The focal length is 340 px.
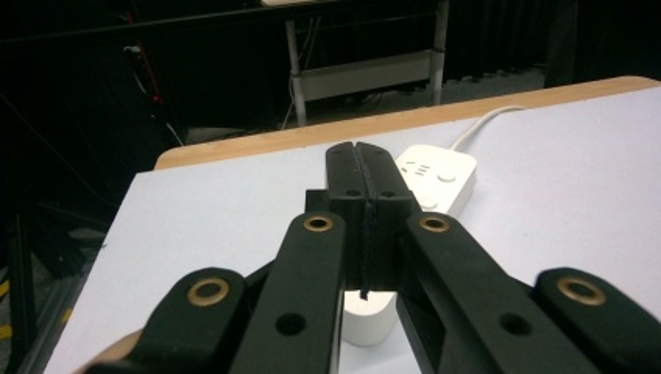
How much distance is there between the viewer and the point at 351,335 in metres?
0.204

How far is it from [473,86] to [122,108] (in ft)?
7.260

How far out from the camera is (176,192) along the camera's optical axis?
36.9 cm

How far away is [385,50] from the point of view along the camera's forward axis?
2217 millimetres

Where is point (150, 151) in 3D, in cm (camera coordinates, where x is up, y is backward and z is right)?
(14.2, -135.5, -72.5)

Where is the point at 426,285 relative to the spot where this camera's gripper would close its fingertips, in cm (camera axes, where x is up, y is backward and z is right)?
(-1.7, 4.6, 0.9)

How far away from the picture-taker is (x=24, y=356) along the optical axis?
0.989 m

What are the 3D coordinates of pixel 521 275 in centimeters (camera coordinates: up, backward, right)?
(-6.3, -24.3, 13.8)

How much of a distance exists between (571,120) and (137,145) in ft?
4.500

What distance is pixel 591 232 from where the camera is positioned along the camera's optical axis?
0.271 metres

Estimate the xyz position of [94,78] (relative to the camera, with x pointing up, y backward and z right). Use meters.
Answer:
(0.362, -1.118, -0.788)

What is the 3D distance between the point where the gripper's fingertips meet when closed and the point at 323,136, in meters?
0.380

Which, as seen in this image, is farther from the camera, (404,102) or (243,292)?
(404,102)

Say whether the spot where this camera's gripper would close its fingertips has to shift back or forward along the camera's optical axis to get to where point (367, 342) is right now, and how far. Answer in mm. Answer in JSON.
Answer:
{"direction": "forward", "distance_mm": 95}

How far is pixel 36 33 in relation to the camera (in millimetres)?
977

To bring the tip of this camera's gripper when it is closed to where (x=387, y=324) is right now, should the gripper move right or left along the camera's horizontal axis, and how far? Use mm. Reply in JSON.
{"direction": "right", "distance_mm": 25}

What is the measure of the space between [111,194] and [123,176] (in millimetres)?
76

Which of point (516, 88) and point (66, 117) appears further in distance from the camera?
point (516, 88)

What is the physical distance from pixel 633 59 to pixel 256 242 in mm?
1522

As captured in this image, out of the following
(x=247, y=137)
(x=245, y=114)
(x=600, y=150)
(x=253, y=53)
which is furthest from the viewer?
(x=245, y=114)

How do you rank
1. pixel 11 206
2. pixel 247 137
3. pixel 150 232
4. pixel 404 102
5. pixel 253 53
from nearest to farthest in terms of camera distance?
pixel 150 232 → pixel 247 137 → pixel 11 206 → pixel 253 53 → pixel 404 102

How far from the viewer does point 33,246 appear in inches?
44.00

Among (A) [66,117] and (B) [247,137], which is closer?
(B) [247,137]

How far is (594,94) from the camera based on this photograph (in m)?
0.536

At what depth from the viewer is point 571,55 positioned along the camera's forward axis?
1362 millimetres

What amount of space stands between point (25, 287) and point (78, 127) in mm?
528

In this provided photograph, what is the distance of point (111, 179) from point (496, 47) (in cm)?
255.6
